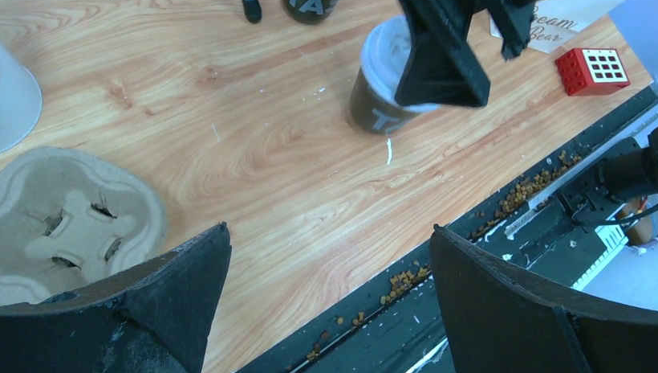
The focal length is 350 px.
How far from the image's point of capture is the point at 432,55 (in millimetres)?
227

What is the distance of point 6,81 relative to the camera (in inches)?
10.54

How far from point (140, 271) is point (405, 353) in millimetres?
326

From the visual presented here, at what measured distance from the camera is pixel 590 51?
0.521 metres

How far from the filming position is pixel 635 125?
56.0 centimetres

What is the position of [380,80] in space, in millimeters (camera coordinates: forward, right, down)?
(296, 44, -90)

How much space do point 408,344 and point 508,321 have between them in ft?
1.006

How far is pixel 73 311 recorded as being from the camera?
0.194ft

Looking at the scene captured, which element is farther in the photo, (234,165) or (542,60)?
(542,60)

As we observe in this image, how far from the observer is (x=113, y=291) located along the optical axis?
0.077 m

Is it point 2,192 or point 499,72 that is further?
point 499,72

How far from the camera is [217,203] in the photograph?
341mm

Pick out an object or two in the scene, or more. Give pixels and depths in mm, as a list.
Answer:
- brown pulp carrier tray [67,228]: 265 mm
- red block [592,71]: 506 mm

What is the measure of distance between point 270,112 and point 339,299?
0.692ft

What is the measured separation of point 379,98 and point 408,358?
0.261m

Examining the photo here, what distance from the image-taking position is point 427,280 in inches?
15.10

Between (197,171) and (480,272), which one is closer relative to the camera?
(480,272)

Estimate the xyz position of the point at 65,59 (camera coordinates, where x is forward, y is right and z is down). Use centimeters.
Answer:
(33.6, -25.6, -12.3)
